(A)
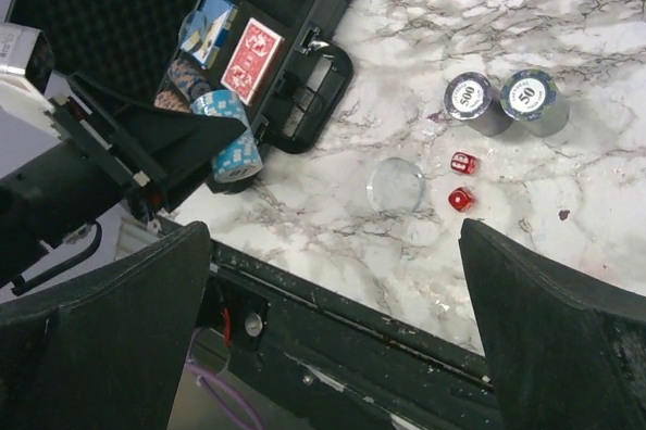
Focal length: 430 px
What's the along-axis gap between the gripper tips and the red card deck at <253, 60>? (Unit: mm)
About 355 mm
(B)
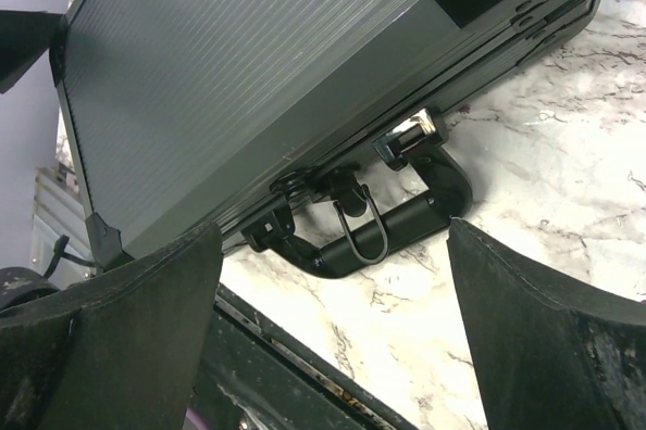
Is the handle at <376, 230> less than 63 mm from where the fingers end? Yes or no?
No
